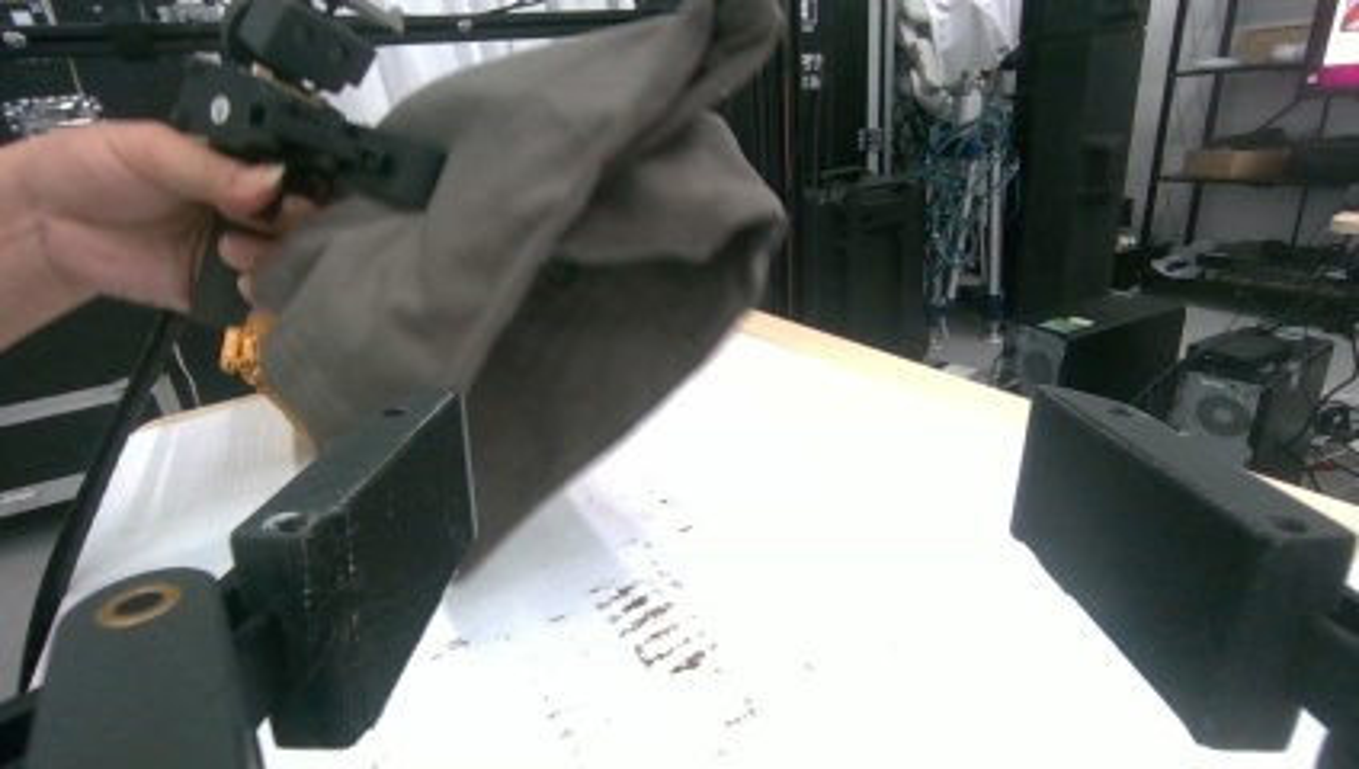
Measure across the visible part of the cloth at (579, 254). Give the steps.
True size: about 14.6 cm
Edge pixels: (420, 95), (692, 366)
Size in pixels = sqrt((692 - 420)^2 + (366 - 95)^2) = 384 px
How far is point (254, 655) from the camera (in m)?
0.060
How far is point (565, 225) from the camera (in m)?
0.216
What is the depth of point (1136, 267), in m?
2.673
